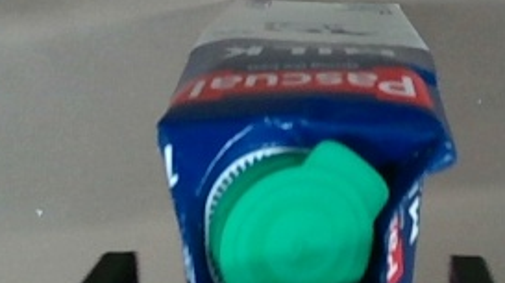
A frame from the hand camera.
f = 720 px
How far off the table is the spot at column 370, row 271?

approximately 7.6in

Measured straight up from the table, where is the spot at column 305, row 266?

approximately 7.8in

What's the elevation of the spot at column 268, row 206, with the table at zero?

approximately 7.8in

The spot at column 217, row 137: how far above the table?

approximately 7.4in

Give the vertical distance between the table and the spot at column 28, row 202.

approximately 0.0in

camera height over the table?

approximately 12.7in

